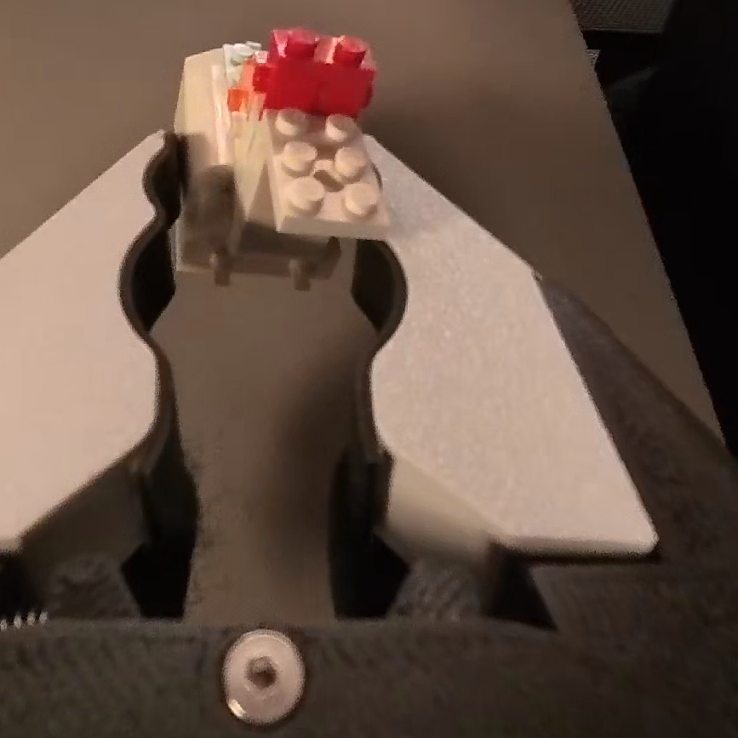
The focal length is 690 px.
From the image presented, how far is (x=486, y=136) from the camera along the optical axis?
0.687 ft

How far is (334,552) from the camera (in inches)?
6.38

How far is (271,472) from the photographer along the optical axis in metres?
0.164

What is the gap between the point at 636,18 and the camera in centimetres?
42.7

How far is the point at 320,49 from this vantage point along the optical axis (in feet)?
0.327

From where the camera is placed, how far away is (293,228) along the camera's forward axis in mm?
93
